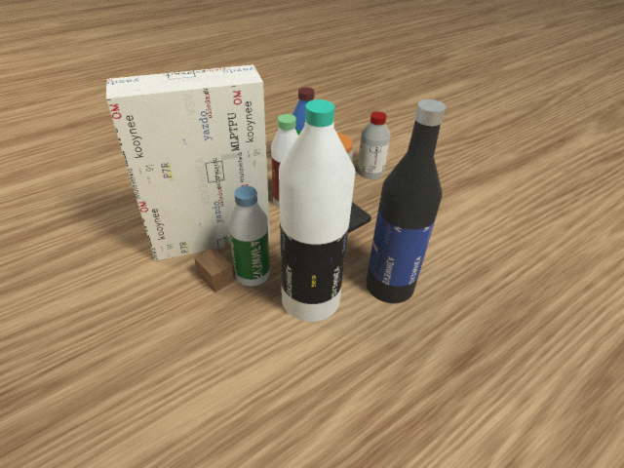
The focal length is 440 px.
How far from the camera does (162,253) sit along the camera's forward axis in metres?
0.705

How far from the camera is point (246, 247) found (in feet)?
2.041

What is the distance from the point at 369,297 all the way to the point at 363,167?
317 millimetres

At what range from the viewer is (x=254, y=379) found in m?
0.565

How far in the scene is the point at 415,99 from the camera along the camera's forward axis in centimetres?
116.8

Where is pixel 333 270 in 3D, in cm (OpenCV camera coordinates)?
(2.9, 4.8, 57.4)

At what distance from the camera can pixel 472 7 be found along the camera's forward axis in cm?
180.7

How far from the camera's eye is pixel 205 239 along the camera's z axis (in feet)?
2.341

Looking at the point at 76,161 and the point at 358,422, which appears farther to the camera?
the point at 76,161

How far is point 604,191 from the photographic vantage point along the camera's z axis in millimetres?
892

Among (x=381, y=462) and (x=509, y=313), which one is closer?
(x=381, y=462)

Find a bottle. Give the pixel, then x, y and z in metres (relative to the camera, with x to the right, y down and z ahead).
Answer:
(249, 238), at (-0.087, 0.006, 0.611)

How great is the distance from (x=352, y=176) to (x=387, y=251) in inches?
5.75

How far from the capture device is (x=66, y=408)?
0.530m

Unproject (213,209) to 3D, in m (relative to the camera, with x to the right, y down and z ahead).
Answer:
(-0.152, -0.038, 0.679)

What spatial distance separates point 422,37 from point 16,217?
1340 millimetres

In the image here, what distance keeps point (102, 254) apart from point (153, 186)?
0.599 ft

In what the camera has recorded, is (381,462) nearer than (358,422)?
Yes
